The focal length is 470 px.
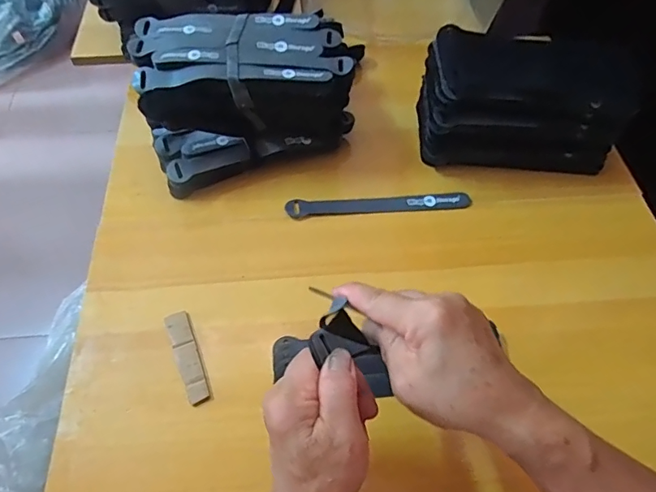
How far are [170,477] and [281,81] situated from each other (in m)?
0.364

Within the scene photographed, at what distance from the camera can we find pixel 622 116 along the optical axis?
1.184 m

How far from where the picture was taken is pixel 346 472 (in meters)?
0.262

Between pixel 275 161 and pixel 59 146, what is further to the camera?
pixel 59 146

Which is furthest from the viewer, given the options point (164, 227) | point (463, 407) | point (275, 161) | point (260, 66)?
point (275, 161)

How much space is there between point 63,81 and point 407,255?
1.504m

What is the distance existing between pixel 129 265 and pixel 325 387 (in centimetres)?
29.7

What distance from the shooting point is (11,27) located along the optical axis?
138.4cm

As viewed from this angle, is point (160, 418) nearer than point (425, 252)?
Yes

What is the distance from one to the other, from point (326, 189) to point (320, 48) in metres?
0.157

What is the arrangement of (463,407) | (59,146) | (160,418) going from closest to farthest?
(463,407) < (160,418) < (59,146)

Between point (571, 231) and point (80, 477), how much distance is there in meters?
0.519

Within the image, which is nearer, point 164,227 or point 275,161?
point 164,227

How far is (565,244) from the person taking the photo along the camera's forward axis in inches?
20.08

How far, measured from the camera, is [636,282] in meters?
0.491

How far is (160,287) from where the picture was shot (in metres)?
0.470

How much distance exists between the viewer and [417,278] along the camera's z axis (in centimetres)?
49.7

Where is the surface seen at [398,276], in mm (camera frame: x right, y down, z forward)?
(72, 32, 496)

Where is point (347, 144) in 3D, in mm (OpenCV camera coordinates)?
(24, -127, 590)

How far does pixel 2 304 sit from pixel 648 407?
130.6cm

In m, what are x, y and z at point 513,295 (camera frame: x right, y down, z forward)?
(0.190, 0.051, 0.499)

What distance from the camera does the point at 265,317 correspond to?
0.447 metres

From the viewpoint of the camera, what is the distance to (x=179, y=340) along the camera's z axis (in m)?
0.423
